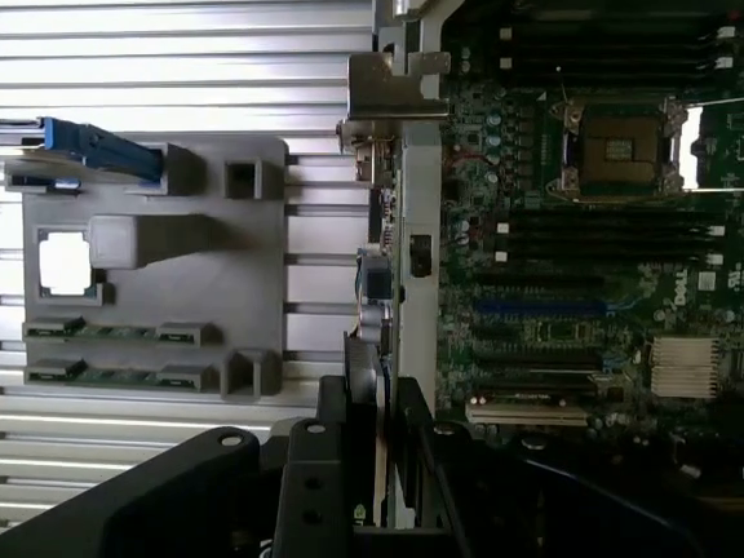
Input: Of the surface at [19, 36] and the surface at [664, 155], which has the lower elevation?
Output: The surface at [19, 36]
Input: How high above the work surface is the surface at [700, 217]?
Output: 1.9 centimetres
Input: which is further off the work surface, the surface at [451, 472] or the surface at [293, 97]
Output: The surface at [451, 472]
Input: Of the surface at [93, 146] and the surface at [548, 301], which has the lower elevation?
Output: The surface at [548, 301]
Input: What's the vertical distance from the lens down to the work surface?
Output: 40.3 centimetres
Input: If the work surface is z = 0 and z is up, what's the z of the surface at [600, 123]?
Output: 2.0 centimetres
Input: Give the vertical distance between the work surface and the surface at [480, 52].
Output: 2.2 centimetres
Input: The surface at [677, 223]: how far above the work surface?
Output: 1.9 centimetres
